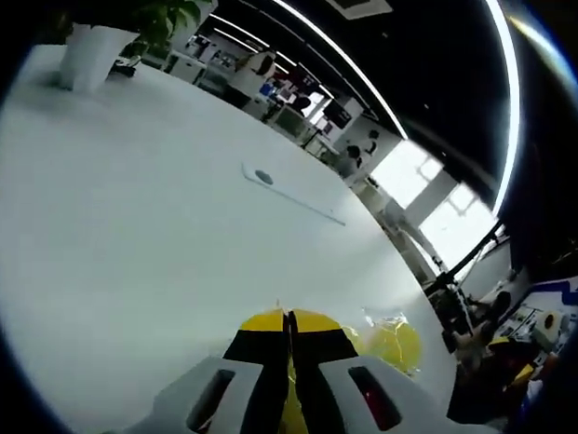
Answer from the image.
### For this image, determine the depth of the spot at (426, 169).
Approximately 4.251 metres.

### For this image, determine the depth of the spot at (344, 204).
Approximately 0.664 metres.

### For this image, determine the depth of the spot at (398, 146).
Approximately 5.003 metres.

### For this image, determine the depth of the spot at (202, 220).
Approximately 0.188 metres.

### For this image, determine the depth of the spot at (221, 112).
Approximately 0.553 metres.

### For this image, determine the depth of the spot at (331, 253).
Approximately 0.325 metres.

